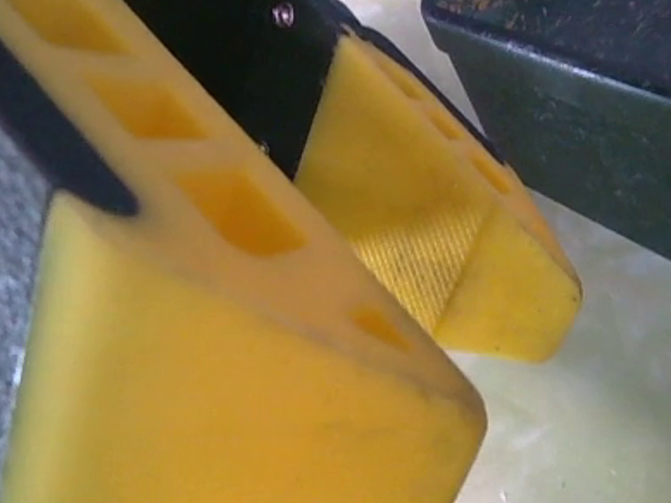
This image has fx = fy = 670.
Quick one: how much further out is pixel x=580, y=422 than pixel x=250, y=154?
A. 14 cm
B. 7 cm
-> A
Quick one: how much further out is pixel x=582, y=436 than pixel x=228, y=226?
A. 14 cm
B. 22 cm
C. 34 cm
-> A
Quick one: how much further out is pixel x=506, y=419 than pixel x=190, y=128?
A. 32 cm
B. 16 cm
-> B
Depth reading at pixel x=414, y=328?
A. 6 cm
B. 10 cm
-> A
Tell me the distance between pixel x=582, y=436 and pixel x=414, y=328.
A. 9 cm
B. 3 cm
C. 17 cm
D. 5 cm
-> C
